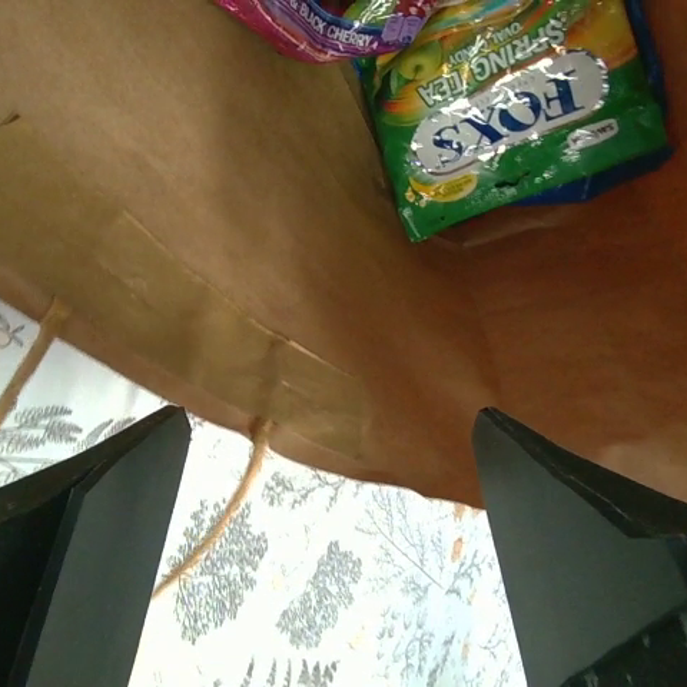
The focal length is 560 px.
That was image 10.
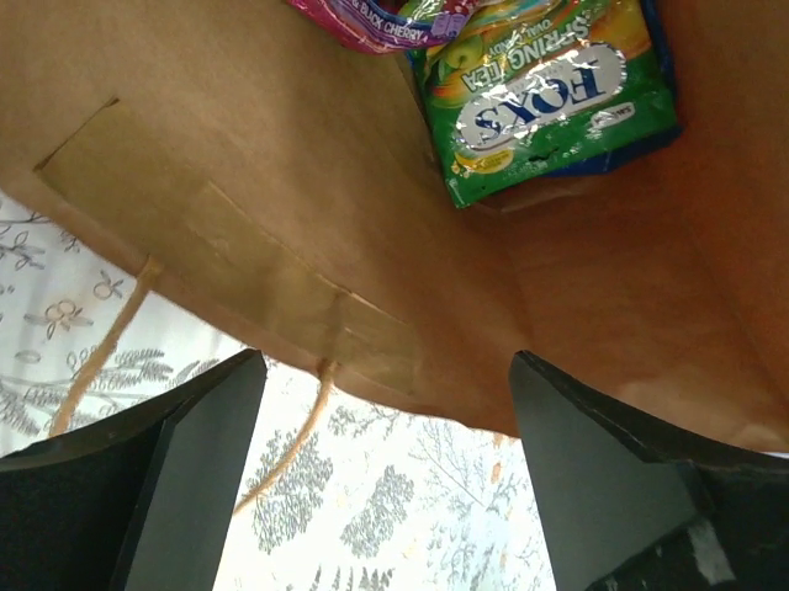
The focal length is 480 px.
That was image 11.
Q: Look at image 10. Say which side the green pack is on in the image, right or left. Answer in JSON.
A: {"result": "right"}
